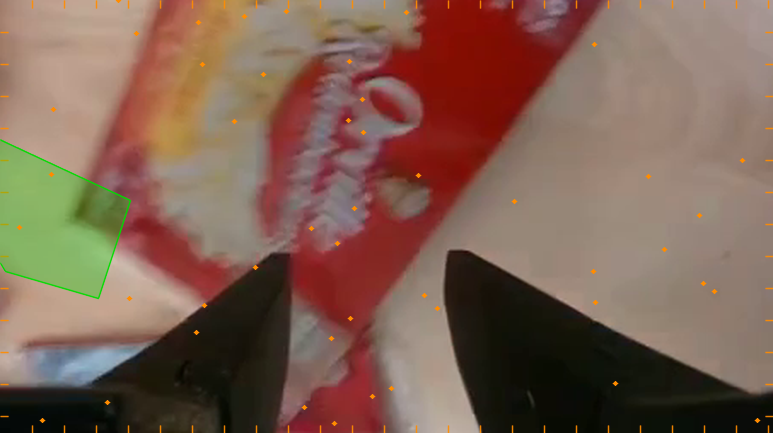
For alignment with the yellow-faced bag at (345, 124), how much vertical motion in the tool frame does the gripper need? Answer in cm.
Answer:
up by 1.6 cm
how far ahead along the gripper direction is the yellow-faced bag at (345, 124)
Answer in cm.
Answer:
approximately 5.3 cm
